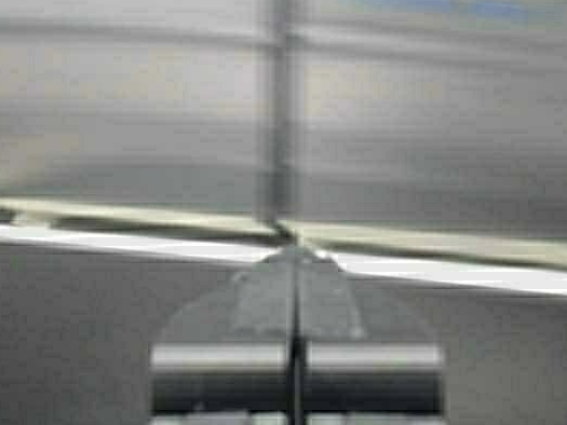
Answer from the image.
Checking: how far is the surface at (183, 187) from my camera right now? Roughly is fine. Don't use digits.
One hundred one centimetres
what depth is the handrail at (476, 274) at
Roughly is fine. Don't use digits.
Ninety-five centimetres
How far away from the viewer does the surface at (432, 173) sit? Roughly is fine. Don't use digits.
Ninety-seven centimetres
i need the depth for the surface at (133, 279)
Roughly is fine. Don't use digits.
One hundred eight centimetres
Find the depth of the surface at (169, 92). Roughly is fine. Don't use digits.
Ninety-five centimetres
